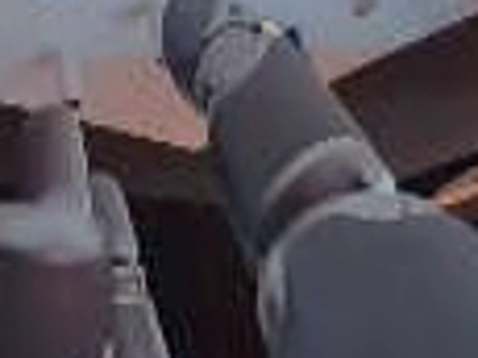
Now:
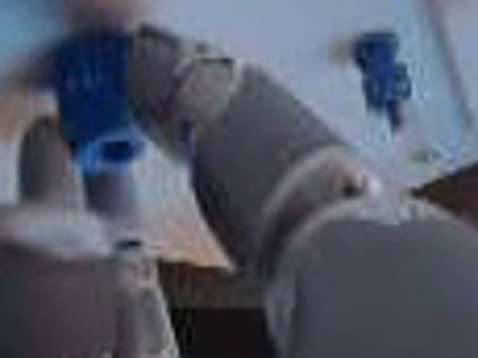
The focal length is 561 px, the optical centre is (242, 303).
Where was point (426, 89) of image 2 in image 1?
out of view
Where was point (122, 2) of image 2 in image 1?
out of view
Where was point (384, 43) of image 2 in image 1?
out of view
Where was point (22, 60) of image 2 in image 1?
out of view
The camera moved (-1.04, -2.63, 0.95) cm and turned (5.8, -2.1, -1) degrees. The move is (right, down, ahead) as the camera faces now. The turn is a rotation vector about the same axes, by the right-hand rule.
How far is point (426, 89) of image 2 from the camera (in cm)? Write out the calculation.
In image 1: out of view, so can't triangulate
Depth ~ 18.4 cm
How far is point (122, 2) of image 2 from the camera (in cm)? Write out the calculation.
In image 1: out of view, so can't triangulate
Depth ~ 11.2 cm
